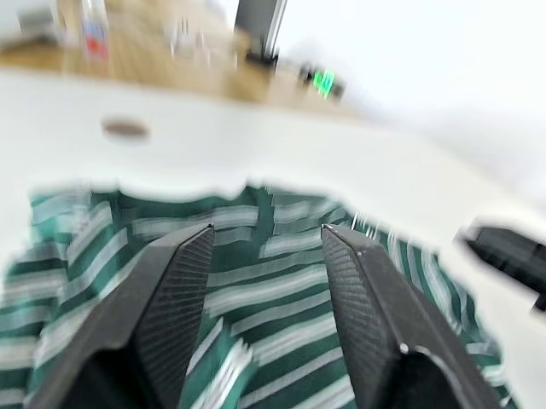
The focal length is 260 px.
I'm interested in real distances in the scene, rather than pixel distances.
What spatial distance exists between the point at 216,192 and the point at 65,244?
115 mm

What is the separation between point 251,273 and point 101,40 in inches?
17.58

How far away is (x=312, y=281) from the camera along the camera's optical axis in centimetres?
20.8

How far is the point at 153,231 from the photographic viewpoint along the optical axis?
19.5cm

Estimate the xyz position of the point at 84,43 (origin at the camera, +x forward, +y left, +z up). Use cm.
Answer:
(38.9, 28.9, 26.5)

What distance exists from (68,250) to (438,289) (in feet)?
1.020

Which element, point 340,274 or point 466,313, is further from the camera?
point 466,313

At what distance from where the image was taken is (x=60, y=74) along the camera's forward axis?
1.053 ft

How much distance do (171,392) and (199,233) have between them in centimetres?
4.4

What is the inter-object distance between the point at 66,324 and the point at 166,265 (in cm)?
11.6

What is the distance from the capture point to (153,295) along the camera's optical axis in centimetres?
5.7

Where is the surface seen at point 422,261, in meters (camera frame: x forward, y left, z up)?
(0.285, -0.162, -0.048)

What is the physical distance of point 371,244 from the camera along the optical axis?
72 millimetres

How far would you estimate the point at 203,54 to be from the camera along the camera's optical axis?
605 millimetres

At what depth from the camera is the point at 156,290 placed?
2.29 inches

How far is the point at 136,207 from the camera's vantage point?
20.6cm

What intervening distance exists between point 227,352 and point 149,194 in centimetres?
14.9

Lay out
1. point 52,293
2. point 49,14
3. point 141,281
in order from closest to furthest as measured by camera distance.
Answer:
point 141,281
point 52,293
point 49,14

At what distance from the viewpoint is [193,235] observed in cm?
8.2

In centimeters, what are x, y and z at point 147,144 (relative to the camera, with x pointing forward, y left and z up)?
(27.8, 13.7, 7.9)

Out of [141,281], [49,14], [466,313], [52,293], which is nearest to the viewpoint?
[141,281]

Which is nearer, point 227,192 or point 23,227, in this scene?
point 23,227
